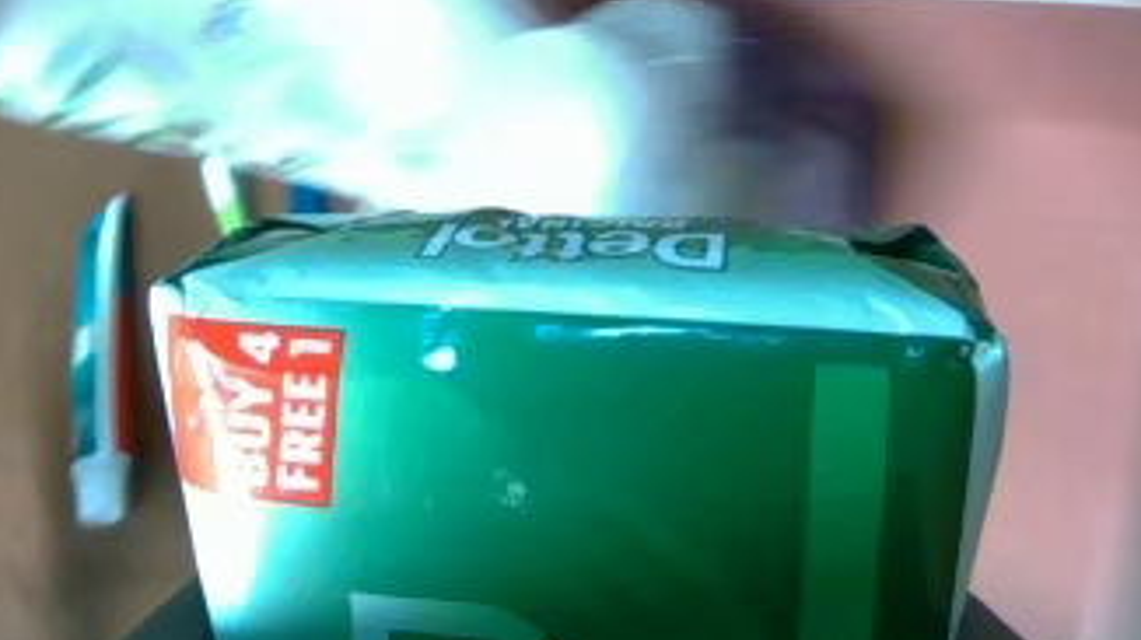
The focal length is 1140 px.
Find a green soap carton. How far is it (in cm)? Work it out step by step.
Pixel: (586, 449)
Endpoints: (194, 533), (974, 533)
Span in the image = 974 - 194 = 780 px
Physical span ≈ 4.7 cm
Depth = focal length × physical span / span in the image = 1140 × 4.7 / 780 = 6.9 cm
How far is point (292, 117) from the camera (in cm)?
22.6
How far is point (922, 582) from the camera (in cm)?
6.6
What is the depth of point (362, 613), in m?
0.070
